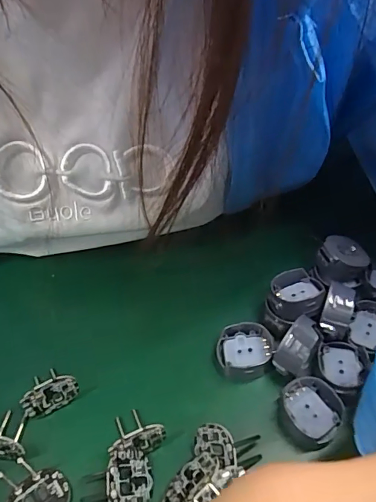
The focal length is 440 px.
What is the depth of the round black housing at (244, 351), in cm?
22.3
